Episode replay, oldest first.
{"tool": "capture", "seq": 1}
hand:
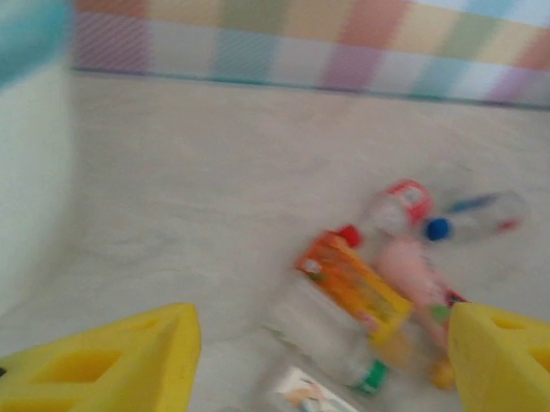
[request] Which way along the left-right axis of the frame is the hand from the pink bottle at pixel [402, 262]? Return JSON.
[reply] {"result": "left"}
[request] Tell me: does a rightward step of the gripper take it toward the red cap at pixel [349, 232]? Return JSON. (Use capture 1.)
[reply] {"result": true}
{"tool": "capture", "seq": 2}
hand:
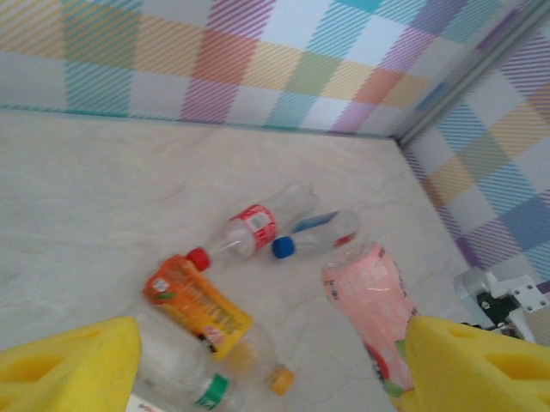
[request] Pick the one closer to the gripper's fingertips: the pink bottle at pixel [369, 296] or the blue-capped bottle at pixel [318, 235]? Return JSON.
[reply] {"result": "pink bottle"}
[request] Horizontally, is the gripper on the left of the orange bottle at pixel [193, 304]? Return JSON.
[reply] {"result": false}
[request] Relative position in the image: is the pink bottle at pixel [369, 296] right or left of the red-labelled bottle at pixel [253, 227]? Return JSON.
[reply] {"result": "right"}
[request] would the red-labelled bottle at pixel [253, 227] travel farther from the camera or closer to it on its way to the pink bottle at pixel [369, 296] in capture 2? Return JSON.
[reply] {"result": "closer"}
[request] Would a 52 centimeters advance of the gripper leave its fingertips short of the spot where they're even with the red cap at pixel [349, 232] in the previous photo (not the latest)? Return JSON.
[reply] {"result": false}
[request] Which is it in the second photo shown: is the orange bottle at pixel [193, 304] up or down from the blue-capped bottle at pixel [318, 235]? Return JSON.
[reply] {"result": "down"}
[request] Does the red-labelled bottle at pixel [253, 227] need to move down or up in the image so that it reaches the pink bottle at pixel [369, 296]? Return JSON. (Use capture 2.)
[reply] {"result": "down"}
